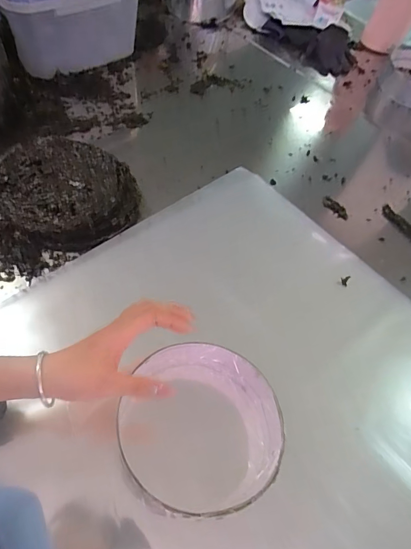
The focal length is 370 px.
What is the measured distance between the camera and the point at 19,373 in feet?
1.02

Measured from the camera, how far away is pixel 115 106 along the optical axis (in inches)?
29.97

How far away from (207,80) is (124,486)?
0.81 metres

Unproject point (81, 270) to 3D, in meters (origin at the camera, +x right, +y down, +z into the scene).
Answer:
(-0.181, -0.003, 0.511)

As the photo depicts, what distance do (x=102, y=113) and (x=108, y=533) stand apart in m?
0.71

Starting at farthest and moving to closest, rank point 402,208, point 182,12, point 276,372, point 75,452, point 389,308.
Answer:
1. point 182,12
2. point 402,208
3. point 389,308
4. point 276,372
5. point 75,452

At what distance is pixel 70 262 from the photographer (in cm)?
51.6

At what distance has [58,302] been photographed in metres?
0.48

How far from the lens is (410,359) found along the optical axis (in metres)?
0.52

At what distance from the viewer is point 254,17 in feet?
3.49

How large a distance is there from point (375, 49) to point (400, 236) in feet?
2.11

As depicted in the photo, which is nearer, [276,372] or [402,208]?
[276,372]

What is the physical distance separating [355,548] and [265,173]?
578 millimetres

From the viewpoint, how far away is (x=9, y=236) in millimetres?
527

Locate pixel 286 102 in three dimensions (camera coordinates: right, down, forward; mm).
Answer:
(163, -359, 865)

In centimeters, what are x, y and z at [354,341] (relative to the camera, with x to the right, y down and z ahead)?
(20.3, 9.7, 53.5)

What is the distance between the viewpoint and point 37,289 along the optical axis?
0.48 meters

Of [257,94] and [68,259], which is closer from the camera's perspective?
[68,259]

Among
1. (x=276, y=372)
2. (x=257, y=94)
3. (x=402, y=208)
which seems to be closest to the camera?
(x=276, y=372)

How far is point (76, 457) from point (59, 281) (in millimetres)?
236

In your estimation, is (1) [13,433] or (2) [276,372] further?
(2) [276,372]

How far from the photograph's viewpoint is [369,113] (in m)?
0.96

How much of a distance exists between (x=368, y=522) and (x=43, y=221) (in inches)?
21.85
